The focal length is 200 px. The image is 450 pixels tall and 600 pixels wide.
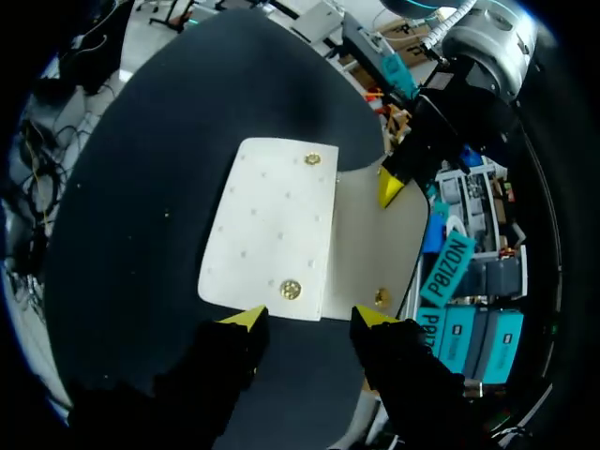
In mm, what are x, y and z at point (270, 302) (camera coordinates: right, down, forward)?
(-38, 66, 180)

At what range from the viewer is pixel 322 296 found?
7.21 inches

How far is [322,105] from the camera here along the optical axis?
421mm

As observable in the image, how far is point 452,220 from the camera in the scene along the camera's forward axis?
3.400 ft

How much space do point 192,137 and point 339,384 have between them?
0.577 metres

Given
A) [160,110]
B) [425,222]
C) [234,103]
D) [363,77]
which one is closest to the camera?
[425,222]

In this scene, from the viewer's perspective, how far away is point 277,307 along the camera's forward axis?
178mm

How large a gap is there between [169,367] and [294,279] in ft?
0.680

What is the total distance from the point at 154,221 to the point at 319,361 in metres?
0.372

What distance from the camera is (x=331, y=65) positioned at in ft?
1.613

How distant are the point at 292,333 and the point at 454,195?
2.833 metres

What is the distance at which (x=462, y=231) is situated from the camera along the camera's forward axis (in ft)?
3.513

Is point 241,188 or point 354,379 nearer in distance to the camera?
point 241,188

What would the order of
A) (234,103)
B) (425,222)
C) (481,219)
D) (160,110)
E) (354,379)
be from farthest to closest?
(481,219), (354,379), (234,103), (160,110), (425,222)

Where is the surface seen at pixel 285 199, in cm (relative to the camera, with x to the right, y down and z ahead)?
(-2.7, -3.7, 21.4)

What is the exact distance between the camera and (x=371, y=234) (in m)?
0.206

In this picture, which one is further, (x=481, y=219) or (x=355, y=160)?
(x=481, y=219)

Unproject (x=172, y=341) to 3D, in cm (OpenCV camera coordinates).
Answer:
(-17.0, 13.3, 17.3)

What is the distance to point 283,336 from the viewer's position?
0.292 metres

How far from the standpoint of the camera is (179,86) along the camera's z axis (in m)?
0.188

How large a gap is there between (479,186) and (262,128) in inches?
113.55

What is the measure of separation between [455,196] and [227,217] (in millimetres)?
2894

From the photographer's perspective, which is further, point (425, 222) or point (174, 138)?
point (174, 138)
